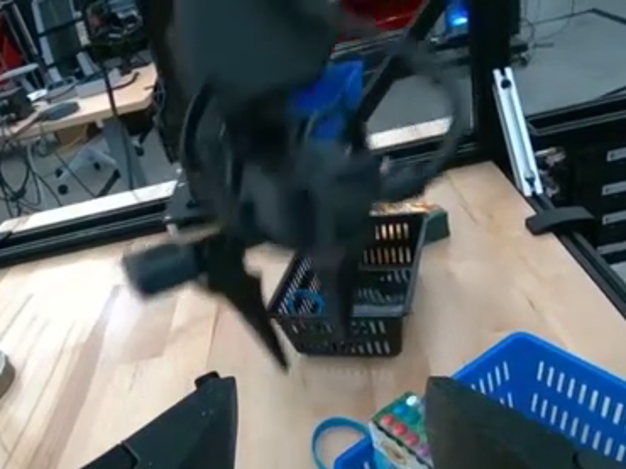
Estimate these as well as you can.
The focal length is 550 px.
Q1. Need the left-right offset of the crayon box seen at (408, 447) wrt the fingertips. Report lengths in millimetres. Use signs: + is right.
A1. +44

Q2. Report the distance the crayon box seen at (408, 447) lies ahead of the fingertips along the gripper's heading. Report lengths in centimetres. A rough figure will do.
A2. 11

